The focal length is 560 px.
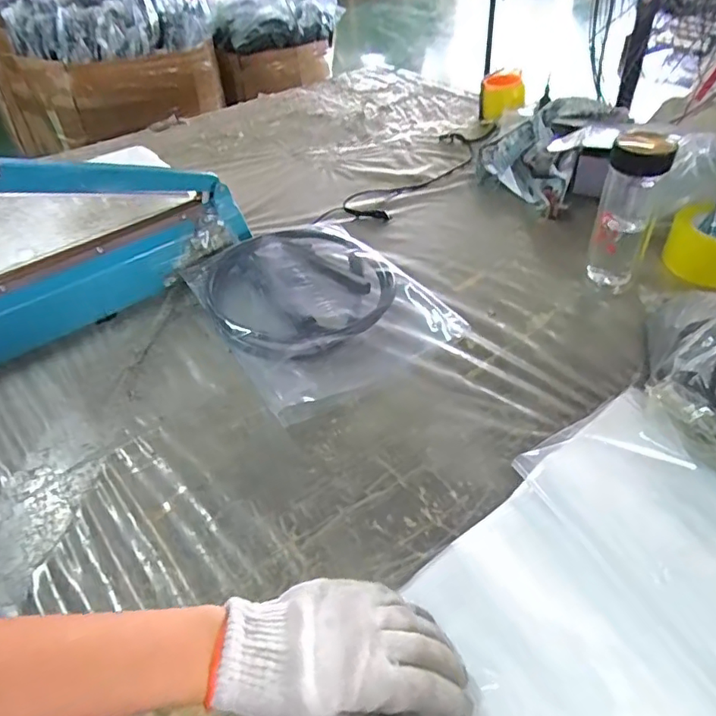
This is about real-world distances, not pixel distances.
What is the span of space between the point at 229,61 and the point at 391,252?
1.775 metres

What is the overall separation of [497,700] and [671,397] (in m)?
0.291

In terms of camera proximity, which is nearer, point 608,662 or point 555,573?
point 608,662

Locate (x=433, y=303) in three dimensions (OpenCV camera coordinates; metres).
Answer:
(0.092, -0.066, 0.674)

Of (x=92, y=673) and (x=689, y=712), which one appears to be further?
(x=689, y=712)

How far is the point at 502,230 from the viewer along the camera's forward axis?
859 mm

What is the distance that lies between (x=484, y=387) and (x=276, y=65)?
7.140 feet

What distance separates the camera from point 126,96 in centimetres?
192.0

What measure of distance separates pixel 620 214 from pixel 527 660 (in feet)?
1.721

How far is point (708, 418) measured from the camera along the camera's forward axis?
0.469 m

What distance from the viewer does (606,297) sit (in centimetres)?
72.0

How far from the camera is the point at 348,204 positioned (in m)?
0.930

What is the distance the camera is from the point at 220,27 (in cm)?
208.0

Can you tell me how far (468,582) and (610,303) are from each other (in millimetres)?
449

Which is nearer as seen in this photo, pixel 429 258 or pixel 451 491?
pixel 451 491

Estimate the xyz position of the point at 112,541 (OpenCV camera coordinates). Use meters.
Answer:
(-0.212, 0.159, 0.480)

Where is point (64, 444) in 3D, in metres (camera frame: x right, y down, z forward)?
(-0.302, 0.089, 0.571)

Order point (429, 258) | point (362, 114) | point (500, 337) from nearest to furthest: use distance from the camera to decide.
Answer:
point (500, 337)
point (429, 258)
point (362, 114)

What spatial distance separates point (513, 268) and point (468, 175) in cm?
31.0

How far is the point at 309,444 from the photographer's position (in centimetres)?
55.6

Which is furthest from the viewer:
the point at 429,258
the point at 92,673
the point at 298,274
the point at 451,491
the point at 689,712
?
the point at 429,258

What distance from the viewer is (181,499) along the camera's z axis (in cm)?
51.4

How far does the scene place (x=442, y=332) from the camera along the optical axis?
0.642m
